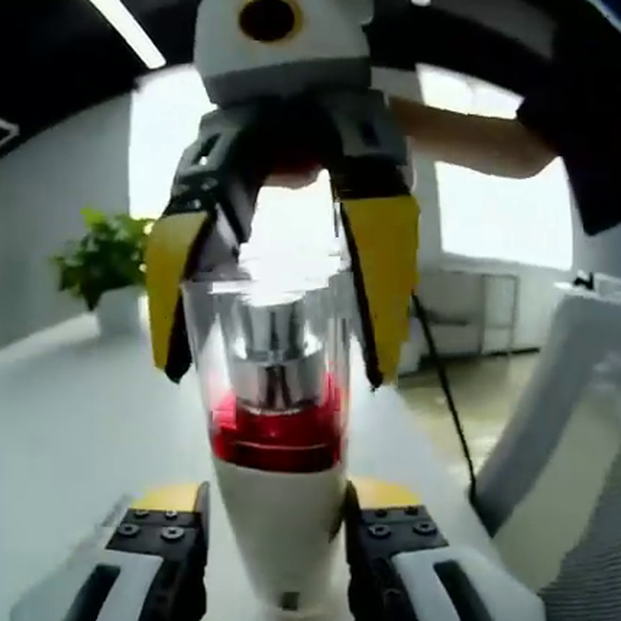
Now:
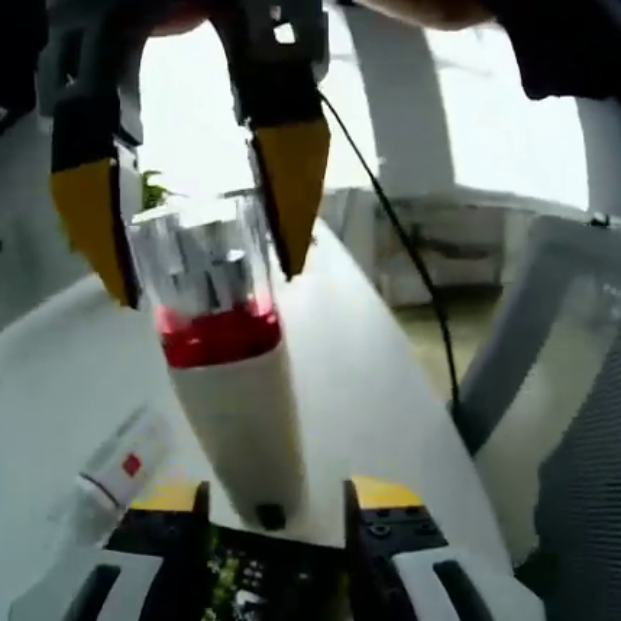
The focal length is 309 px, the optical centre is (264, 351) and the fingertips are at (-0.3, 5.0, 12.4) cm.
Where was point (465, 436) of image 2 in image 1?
[484, 519]
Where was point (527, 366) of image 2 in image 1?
[550, 447]
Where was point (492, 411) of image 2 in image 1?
[514, 493]
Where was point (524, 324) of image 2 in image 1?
[551, 402]
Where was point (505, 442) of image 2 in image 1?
[524, 524]
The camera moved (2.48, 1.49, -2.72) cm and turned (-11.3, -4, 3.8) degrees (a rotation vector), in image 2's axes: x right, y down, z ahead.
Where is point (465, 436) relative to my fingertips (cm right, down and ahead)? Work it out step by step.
Match in image 1: (484, 519)
Lens distortion: too large to triangulate
Depth by eye ≈ 18.8 cm
Right of the camera ≈ 14.9 cm
Down from the camera ≈ 6.3 cm
Offset = (right, down, depth) − fingertips = (14.9, 6.3, 18.8) − (-0.3, 5.0, 12.4) = (15.2, 1.3, 6.4) cm
Between the fingers? no
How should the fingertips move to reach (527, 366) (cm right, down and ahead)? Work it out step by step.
Match in image 1: (550, 447)
Lens distortion: too large to triangulate
Depth by eye ≈ 15.2 cm
Right of the camera ≈ 17.8 cm
Down from the camera ≈ 1.1 cm
Offset = (right, down, depth) − fingertips = (17.8, 1.1, 15.2) − (-0.3, 5.0, 12.4) = (18.1, -3.9, 2.8) cm
Between the fingers? no
